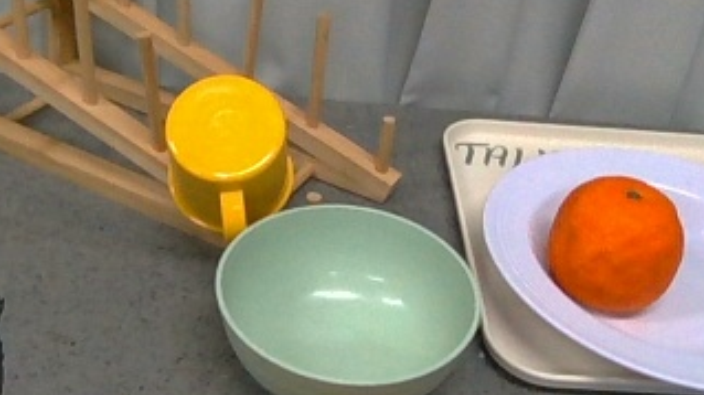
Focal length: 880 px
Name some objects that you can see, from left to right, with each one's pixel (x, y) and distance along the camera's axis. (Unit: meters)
1. yellow mug: [230, 168], 0.479 m
2. orange fruit: [616, 243], 0.497 m

